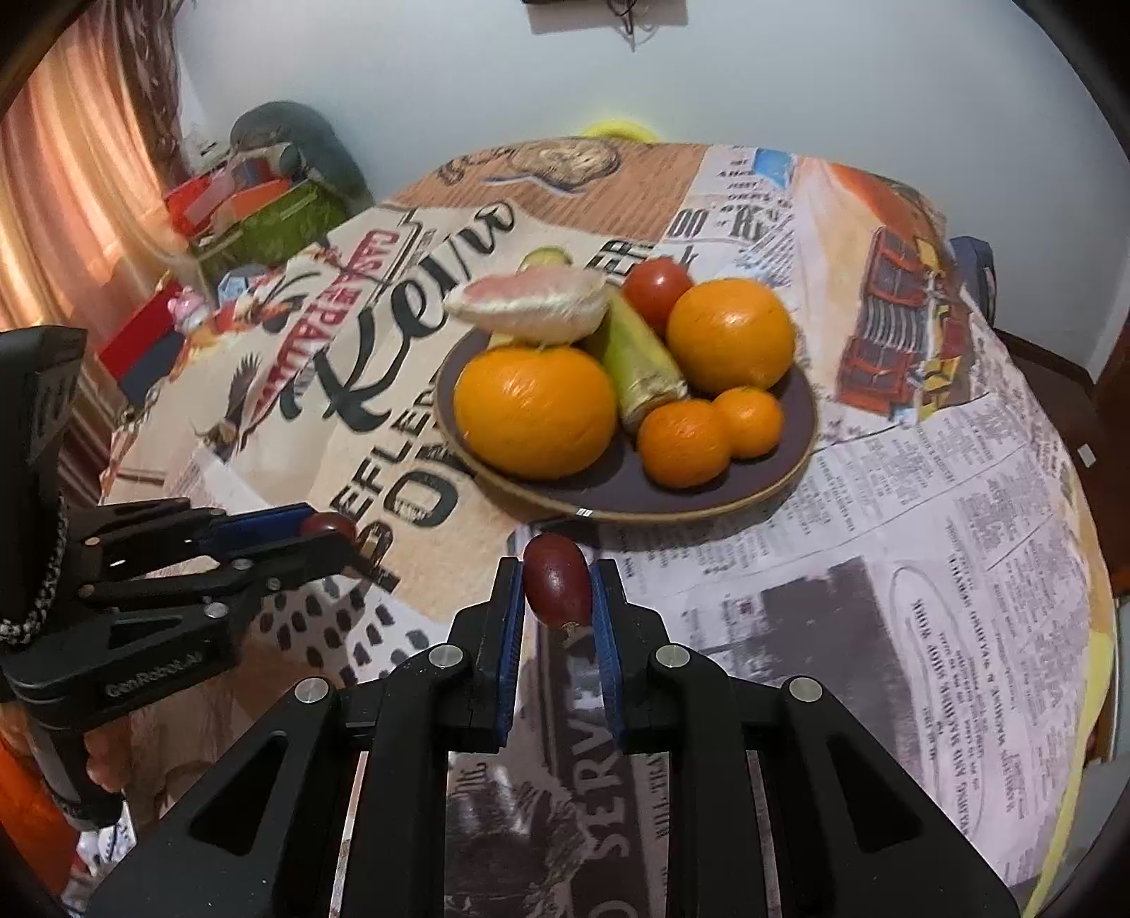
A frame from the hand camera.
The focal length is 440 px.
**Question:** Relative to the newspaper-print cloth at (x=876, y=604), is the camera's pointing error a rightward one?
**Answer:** No.

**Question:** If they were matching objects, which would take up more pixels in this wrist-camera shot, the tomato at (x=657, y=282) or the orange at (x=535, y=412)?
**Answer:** The orange.

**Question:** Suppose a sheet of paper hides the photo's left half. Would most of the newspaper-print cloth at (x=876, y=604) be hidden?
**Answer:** No.

